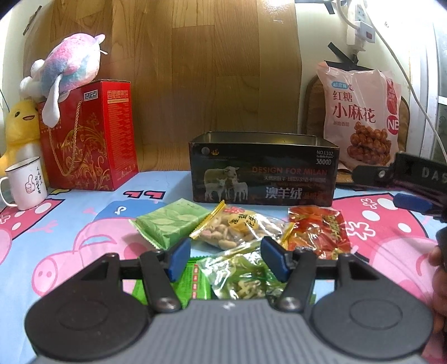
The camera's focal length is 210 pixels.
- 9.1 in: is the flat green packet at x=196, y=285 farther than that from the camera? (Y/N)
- N
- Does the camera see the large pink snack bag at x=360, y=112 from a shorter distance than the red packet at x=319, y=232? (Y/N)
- N
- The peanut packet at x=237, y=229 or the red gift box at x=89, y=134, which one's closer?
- the peanut packet
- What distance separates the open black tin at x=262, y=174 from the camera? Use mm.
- 260 mm
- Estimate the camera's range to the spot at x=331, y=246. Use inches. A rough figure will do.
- 7 in
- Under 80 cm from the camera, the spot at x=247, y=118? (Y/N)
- Y
